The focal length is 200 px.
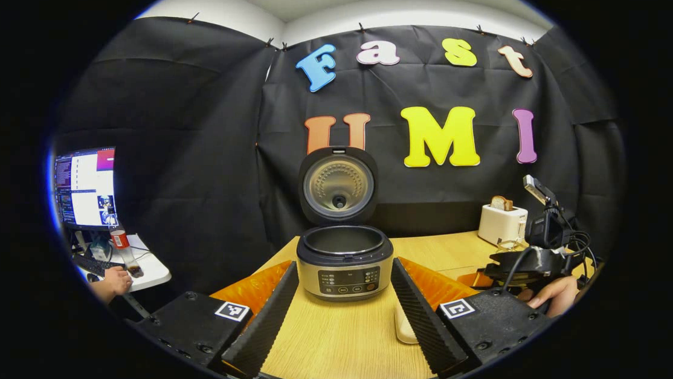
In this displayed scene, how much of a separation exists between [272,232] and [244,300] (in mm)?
939

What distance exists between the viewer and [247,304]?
80 mm

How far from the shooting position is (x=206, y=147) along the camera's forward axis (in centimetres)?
71.0

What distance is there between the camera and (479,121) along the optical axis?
0.592 meters

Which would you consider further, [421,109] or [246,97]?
[246,97]

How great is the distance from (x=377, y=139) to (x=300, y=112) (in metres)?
0.439

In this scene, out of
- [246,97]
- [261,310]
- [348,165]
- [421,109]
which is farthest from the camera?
[246,97]

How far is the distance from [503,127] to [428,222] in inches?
23.66

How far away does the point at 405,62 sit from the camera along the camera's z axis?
684 millimetres

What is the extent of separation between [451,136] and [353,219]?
1.828 ft

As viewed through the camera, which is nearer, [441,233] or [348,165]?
[348,165]

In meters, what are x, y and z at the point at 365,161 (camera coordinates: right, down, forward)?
(0.074, -0.082, 0.478)

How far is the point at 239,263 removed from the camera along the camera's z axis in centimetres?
82.4

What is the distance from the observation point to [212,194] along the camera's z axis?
0.746 metres

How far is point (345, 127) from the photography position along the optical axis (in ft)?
2.713

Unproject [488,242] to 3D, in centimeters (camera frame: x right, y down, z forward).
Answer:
(58.2, 24.5, 54.3)

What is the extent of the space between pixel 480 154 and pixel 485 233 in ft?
1.201

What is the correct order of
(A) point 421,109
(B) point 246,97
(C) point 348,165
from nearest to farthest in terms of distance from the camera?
1. (C) point 348,165
2. (A) point 421,109
3. (B) point 246,97

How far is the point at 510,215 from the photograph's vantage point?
17.28 inches

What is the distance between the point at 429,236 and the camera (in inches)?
29.78

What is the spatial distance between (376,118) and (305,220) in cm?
64.2

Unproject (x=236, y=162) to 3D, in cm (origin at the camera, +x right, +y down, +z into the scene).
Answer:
(-49.3, -14.2, 84.2)
